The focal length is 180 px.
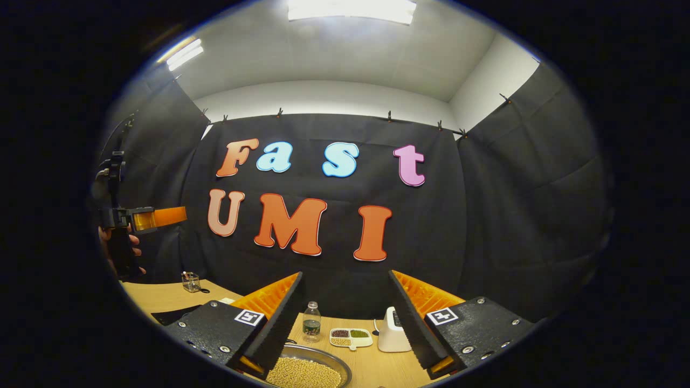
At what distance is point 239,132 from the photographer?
0.840 metres

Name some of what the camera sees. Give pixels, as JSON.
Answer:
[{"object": "little clear holder", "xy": [191, 282]}, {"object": "pot", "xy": [308, 372]}, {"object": "pale wooden tabletop", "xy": [161, 297]}, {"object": "small bottle", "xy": [311, 321]}, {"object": "white appliance", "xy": [392, 330]}]

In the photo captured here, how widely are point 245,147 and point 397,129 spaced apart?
84.3 cm

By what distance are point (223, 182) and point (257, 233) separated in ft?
1.210

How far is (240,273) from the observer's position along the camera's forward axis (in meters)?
0.784

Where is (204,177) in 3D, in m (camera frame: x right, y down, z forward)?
(-0.762, -0.208, 0.751)

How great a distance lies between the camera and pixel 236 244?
780 millimetres

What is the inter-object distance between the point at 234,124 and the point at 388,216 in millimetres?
1088

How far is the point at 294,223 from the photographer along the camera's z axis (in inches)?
30.33

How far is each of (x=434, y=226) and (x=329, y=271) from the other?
1.777 feet

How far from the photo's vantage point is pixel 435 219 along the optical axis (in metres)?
0.761

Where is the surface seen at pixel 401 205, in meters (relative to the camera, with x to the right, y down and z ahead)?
(0.272, -0.030, 0.770)

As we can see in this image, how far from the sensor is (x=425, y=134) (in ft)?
2.744

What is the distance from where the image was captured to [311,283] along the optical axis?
0.730m

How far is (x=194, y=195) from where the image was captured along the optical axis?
724mm
